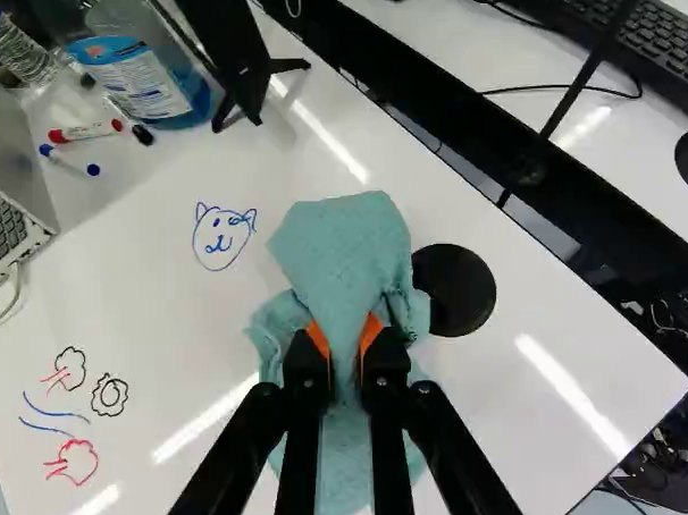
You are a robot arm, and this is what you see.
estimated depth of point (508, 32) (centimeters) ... 33.8
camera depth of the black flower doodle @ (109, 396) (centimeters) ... 27.4
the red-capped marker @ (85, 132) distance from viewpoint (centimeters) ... 39.3
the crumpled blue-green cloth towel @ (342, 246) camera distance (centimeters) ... 16.9
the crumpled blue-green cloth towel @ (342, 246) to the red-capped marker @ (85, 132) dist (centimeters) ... 46.6
